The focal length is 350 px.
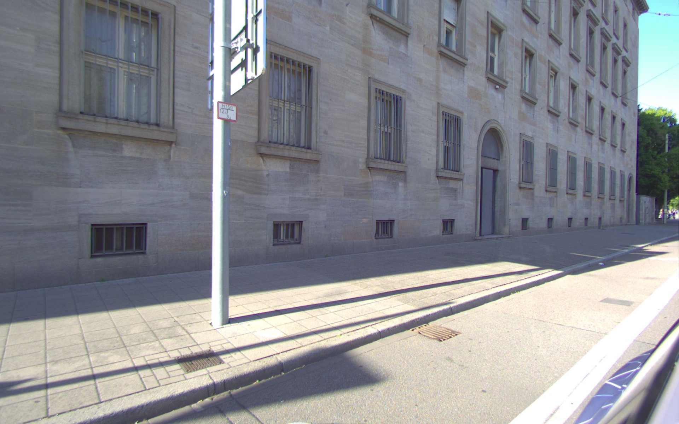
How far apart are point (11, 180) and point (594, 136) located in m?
29.0

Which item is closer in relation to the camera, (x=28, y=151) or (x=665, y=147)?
(x=28, y=151)

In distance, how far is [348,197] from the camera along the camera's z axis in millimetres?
9287

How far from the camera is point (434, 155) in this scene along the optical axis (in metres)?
11.8

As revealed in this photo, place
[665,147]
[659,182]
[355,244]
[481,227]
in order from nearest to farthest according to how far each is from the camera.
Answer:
[355,244], [481,227], [659,182], [665,147]

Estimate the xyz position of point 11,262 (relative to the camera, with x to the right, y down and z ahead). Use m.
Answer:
(-4.65, 0.75, 5.04)

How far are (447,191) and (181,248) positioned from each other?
352 inches

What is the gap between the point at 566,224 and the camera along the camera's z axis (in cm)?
2025

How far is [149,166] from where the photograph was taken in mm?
6186

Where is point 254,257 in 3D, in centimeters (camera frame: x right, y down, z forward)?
(-172, 101, 752)

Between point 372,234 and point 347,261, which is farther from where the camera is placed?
point 372,234

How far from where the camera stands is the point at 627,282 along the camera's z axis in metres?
7.30

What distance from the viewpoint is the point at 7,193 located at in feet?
16.4

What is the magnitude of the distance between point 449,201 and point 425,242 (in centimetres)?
193

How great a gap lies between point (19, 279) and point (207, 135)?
3603mm

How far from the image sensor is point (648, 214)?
38186mm

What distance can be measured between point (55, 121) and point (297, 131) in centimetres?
463

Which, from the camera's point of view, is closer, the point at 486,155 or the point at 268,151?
the point at 268,151

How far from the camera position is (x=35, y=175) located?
5208 mm

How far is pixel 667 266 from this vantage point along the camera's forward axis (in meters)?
9.47

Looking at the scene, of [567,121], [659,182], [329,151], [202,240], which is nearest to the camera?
[202,240]

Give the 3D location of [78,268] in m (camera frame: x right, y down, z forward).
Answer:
(-4.04, 0.91, 5.54)

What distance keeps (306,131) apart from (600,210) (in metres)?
25.4
